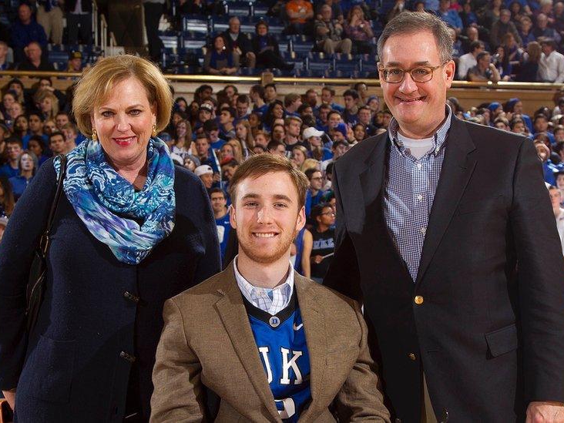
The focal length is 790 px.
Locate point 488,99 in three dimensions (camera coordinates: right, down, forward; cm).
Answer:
(320, -175, 1229)

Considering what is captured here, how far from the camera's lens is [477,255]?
2125mm

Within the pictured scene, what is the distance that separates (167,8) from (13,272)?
11.9 m

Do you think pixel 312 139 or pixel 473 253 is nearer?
pixel 473 253

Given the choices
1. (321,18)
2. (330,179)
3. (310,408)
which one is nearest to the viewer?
(310,408)

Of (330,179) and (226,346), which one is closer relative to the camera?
(226,346)

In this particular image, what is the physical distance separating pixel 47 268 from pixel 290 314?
69 centimetres

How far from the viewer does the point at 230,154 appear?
8242 millimetres

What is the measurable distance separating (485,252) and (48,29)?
1052cm

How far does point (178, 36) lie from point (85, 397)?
10.7m

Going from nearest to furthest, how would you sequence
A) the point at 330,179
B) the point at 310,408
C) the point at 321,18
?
the point at 310,408 → the point at 330,179 → the point at 321,18

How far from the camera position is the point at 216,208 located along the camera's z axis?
22.0 feet

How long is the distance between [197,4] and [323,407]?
457 inches

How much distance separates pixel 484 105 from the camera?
11570 millimetres

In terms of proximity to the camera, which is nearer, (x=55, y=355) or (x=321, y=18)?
(x=55, y=355)

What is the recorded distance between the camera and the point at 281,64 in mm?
12016

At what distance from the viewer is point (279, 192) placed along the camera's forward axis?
220cm

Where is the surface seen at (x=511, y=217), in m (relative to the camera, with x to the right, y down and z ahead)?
(0.62, 0.02, 2.15)

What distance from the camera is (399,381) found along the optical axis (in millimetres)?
2217

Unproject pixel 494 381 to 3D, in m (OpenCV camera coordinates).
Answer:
(0.58, 0.46, 2.16)

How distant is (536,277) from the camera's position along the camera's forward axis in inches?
82.1

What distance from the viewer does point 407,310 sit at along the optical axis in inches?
86.2

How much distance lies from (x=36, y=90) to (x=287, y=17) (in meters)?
5.19
